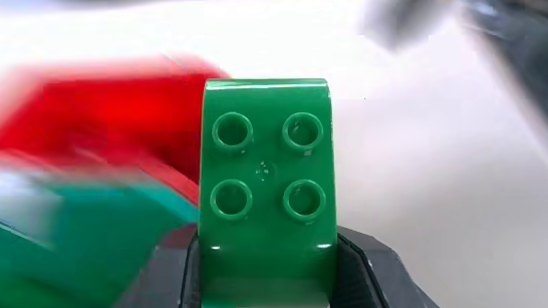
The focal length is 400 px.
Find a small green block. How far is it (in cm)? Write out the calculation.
Location: (268, 199)
Opposite edges: (267, 79), (267, 306)
Size in pixels = 306 - 79 = 227 px
Actual size ≈ 5.3 cm
Depth = focal length * actual size / size in pixels = 400 * 5.3 / 227 = 9.3 cm
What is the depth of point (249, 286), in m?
0.088
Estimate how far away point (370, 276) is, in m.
0.069
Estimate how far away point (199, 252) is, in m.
0.084
